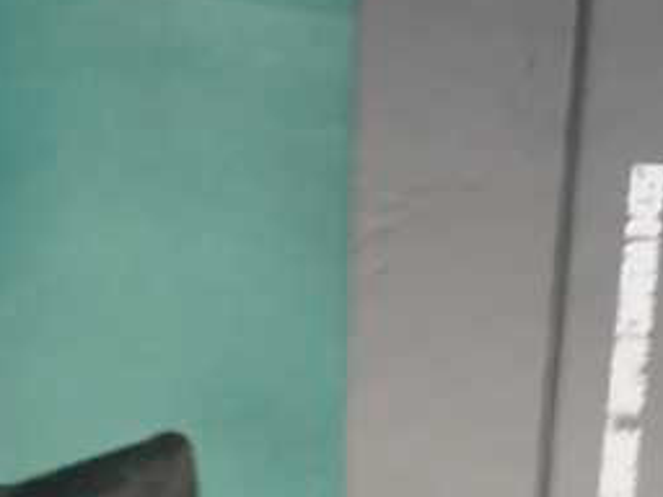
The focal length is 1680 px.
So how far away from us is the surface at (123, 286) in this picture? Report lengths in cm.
35.0
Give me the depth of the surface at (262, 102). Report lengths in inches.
13.1
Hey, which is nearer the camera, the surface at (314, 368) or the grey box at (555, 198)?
grey box at (555, 198)
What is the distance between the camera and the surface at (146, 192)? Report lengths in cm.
34.3
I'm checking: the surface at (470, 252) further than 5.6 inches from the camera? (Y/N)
Y.
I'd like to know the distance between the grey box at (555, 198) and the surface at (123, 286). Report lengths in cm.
13.9
